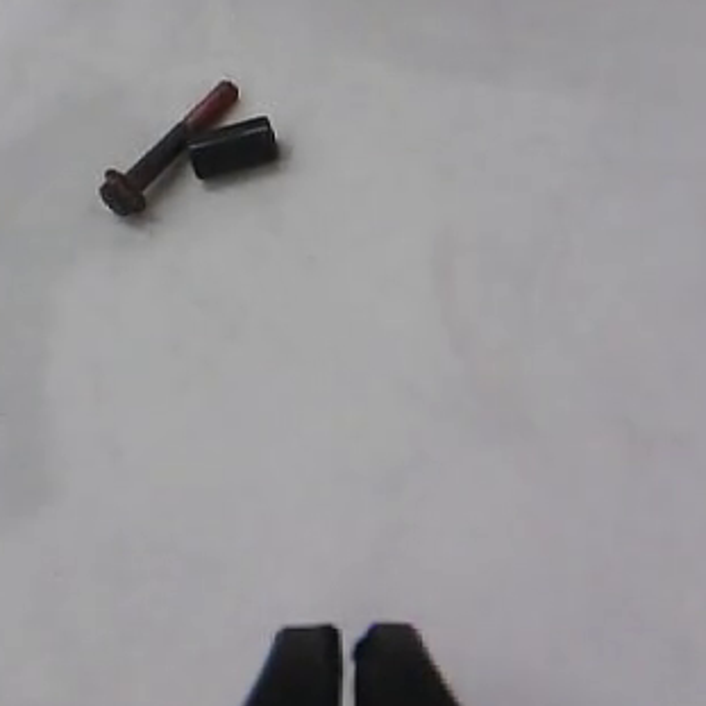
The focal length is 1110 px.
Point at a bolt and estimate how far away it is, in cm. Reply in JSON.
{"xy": [121, 194], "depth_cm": 44.9}
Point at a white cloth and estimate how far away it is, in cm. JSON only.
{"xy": [616, 355], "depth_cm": 39.5}
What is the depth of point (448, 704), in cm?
9.7
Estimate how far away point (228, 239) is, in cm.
44.5
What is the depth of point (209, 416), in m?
0.41
